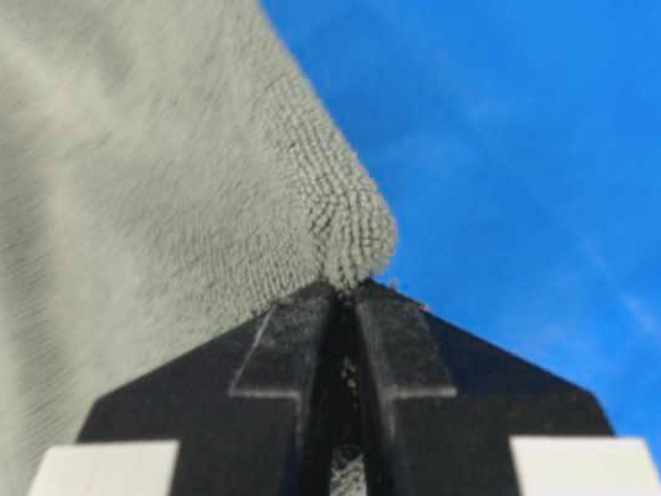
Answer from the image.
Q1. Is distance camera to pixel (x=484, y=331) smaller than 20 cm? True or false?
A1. False

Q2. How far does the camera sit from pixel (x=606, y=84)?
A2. 35 cm

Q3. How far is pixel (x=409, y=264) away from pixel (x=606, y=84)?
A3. 12 cm

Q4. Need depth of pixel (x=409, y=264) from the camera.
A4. 34 cm

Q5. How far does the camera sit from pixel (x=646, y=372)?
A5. 33 cm

